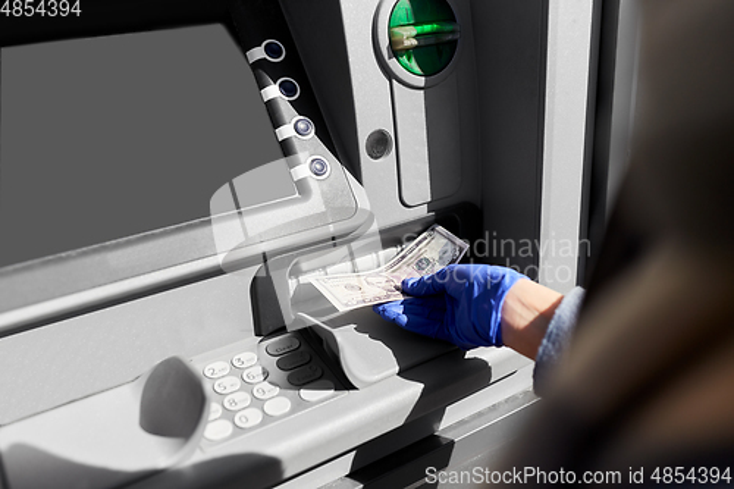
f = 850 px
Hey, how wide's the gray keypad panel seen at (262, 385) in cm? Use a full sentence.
In reality, the gray keypad panel seen at (262, 385) is 10.9 cm wide.
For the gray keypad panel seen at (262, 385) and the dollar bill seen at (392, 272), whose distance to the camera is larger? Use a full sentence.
Between the gray keypad panel seen at (262, 385) and the dollar bill seen at (392, 272), the greater distance from the camera belongs to the dollar bill.
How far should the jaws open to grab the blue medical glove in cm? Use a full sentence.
A grasp on the blue medical glove requires a jaw opening of about 8.1 cm.
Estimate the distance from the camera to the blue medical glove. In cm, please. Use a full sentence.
The range from the camera to the blue medical glove is 82.8 cm.
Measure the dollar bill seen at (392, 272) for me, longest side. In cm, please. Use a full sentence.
The true length of the dollar bill seen at (392, 272), not its pixel size, is 15.3 cm.
